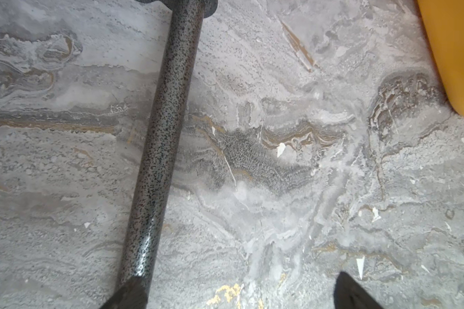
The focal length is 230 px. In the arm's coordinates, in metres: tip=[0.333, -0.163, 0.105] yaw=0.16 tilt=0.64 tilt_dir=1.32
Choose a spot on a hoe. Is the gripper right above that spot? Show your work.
Hoe: pixel (161, 128)
Where the gripper would land: (207, 234)
Offset right in the image: about -0.035 m
Offset up in the image: about 0.071 m
Image right, in the arm's axes = (cos(yaw), sin(yaw)) = (cos(0.16), sin(0.16)) = (0.987, 0.159)
Image up, in the arm's axes = (-sin(yaw), cos(yaw)) = (-0.159, 0.987)
Move = offset right * image right + offset up * image up = -0.035 * (0.987, 0.159) + 0.071 * (-0.159, 0.987) = (-0.046, 0.065) m
Goal = tip + move = (0.333, -0.163) + (-0.046, 0.065) = (0.287, -0.098) m
Distance to move = sqrt((-0.046)^2 + 0.065^2) = 0.080 m
Lined up (within 0.02 m)? 0.080 >= 0.02, so no
